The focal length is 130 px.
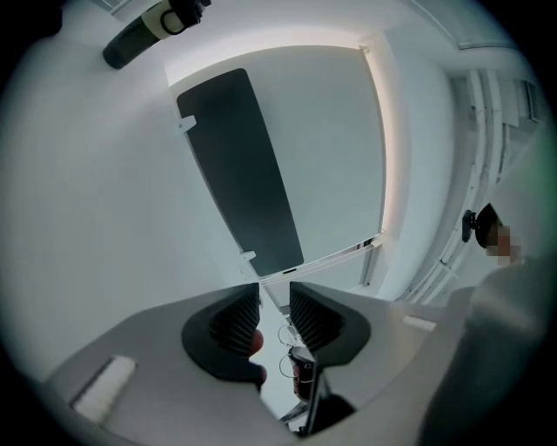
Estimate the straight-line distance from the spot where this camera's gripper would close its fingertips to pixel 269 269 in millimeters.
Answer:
515

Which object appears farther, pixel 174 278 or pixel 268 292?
pixel 268 292

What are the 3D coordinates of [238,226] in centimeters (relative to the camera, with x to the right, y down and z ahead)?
(-15.4, 2.3, 48.0)

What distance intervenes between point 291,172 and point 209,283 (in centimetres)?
57.7

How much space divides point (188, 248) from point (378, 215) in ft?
3.935

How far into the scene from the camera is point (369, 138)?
625mm

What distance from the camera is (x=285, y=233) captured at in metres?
0.518

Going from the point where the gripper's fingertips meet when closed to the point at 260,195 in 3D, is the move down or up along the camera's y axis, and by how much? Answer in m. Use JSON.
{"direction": "up", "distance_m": 0.140}

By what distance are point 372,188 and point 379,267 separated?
35.74 inches

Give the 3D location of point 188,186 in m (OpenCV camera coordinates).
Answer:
(-0.239, -0.090, 0.300)

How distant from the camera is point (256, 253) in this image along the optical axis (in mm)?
543

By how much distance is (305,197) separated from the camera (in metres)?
0.720

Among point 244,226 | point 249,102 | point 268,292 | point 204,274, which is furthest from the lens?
point 268,292

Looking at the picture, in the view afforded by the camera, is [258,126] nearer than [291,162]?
Yes

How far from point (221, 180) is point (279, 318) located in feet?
2.829

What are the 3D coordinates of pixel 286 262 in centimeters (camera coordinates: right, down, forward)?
(3.5, 19.3, 58.6)

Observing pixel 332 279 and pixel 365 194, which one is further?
pixel 332 279

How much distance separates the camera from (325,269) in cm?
112.0

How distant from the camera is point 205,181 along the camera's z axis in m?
0.393

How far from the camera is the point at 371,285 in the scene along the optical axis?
4.328 ft

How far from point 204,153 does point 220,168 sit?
70 millimetres

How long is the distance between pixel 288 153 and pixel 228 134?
315 millimetres

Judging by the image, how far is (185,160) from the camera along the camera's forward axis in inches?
12.04

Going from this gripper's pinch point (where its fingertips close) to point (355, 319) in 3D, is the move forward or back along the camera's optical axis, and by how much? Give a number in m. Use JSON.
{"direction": "back", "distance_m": 0.058}

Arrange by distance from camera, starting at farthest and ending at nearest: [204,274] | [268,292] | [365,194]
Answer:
1. [268,292]
2. [365,194]
3. [204,274]

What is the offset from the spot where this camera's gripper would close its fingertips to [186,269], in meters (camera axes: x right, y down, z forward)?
(-0.192, 0.044, 0.111)

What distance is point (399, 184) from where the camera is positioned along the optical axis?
2.415 ft
